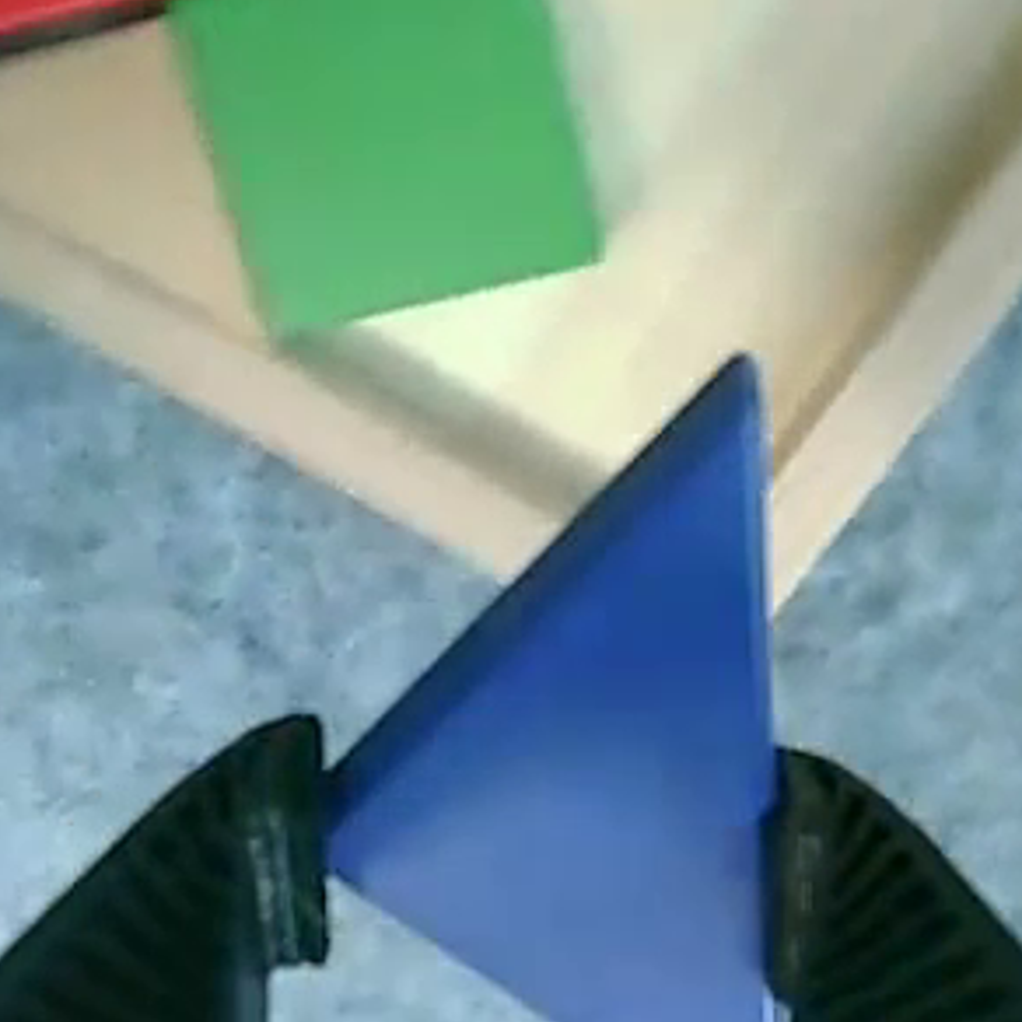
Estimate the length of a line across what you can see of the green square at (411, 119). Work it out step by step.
Physical span ≈ 3.5 cm
Endpoints: (217, 168), (560, 82)
Span in the image = √((560 − 217)² + (168 − 82)²) = 354 px
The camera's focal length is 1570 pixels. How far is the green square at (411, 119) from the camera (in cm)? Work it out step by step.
Depth = focal length × physical span / span in the image = 1570 × 3.5 / 354 = 15.5 cm
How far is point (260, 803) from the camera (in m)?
0.110
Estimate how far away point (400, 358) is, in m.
0.171
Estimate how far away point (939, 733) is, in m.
0.193
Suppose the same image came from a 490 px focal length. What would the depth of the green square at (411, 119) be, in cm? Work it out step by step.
Depth = focal length × physical span / span in the image = 490 × 3.5 / 354 = 4.8 cm
